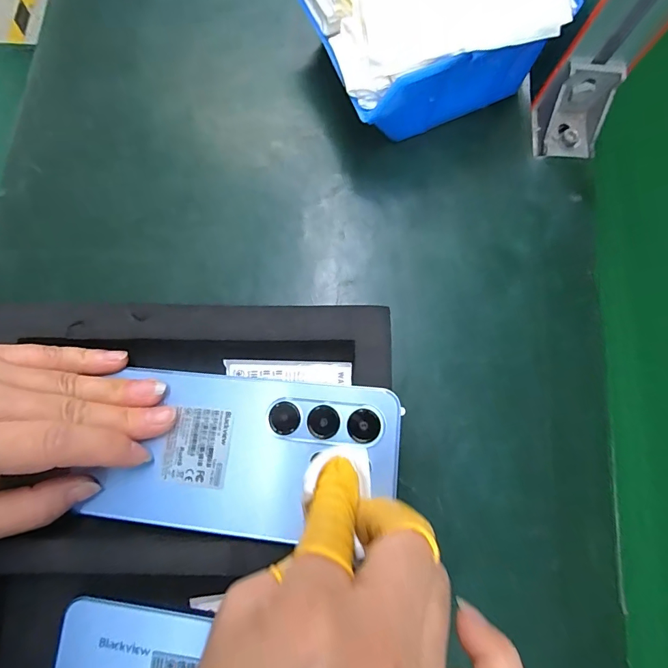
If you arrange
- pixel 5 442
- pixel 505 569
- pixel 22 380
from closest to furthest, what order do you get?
pixel 5 442 < pixel 22 380 < pixel 505 569

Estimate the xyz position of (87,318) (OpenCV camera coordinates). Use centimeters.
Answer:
(-13.5, -0.8, 22.3)

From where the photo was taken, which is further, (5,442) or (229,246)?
(229,246)

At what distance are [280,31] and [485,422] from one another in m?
0.312

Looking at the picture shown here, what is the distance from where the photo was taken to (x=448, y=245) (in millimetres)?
263

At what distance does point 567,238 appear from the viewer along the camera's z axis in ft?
0.865

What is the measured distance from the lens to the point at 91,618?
201mm

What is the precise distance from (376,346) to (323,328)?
0.099 feet

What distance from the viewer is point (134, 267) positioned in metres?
0.260

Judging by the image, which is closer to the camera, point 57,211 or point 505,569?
point 505,569

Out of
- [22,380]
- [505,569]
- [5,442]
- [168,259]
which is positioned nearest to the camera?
[5,442]

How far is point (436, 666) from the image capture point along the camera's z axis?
5.17 inches

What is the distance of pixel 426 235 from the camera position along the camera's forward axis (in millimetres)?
265

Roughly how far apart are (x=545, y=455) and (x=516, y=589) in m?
0.074

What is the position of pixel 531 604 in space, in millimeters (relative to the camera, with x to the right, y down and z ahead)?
(108, 149, 225)

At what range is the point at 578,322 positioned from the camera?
10.00 inches

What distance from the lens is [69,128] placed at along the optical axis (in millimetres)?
280

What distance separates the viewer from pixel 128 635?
198 mm

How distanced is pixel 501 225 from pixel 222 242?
0.597ft

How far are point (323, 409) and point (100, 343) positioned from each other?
126 mm

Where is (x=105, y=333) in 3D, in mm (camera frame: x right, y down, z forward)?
(-123, 0, 220)

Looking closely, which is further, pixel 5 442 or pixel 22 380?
pixel 22 380

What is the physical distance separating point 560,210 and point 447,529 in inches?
8.37
